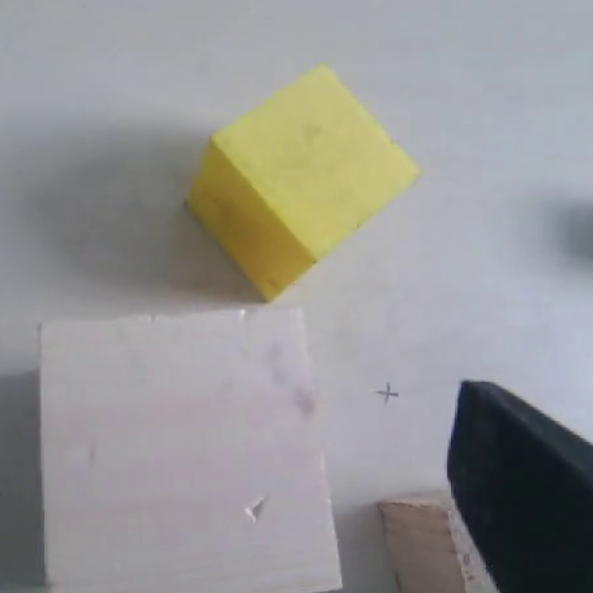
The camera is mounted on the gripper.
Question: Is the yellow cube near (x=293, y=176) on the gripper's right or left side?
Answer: Right, no doubt.

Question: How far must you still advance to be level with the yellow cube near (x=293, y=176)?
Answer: 12.7 cm from the fingertips.

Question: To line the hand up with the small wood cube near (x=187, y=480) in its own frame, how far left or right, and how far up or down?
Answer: The gripper should go 0.8 cm left and 4.8 cm down.

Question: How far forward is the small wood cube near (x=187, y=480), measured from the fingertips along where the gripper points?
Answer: About 4.2 cm, forward only.

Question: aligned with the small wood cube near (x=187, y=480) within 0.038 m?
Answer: No.

